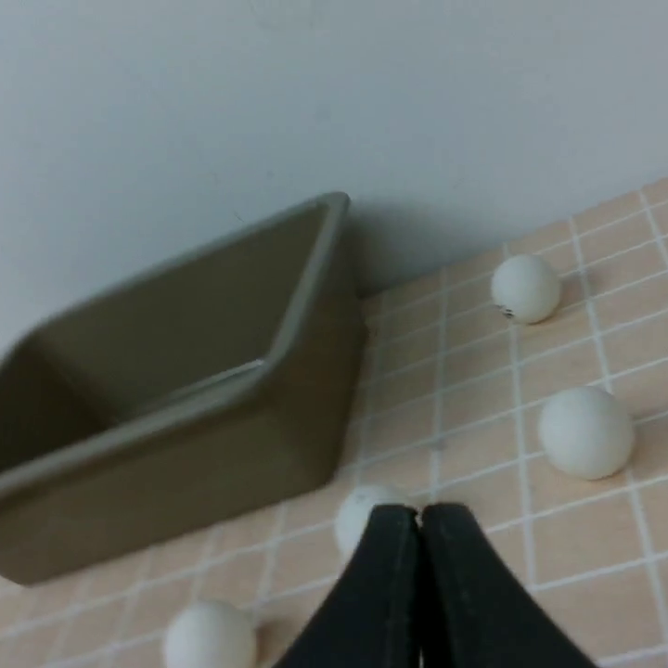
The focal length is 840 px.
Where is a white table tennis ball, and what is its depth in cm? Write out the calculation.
Pixel: (586, 430)
Endpoints: (576, 387), (596, 478)
Size in the image = √((596 − 576)² + (478 − 387)²) = 93 px
Actual size ≈ 3.9 cm
Depth = focal length × actual size ÷ size in the image = 840 × 3.9 ÷ 93 = 35.2 cm
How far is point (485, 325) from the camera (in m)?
0.522
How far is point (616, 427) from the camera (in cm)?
35.0
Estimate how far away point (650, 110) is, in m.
0.547
